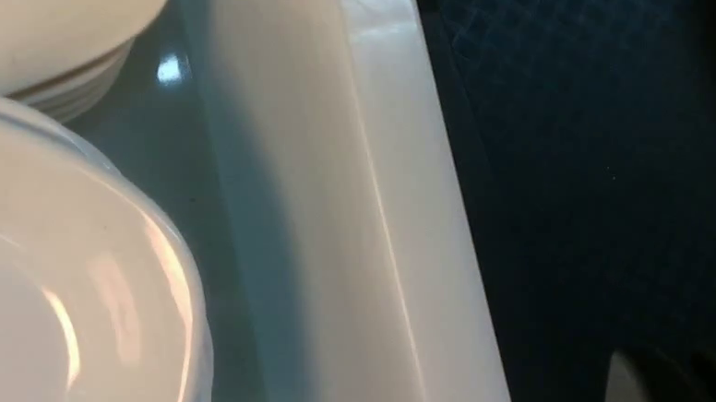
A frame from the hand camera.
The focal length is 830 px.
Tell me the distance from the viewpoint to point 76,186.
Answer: 200 millimeters
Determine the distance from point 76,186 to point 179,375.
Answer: 52 millimeters
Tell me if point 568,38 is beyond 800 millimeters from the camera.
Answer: no
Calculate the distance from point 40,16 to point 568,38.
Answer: 204 millimeters
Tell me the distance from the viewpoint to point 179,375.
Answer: 201 millimeters
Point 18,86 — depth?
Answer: 232 millimeters
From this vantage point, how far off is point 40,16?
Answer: 237 millimeters
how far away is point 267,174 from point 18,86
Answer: 73 millimeters
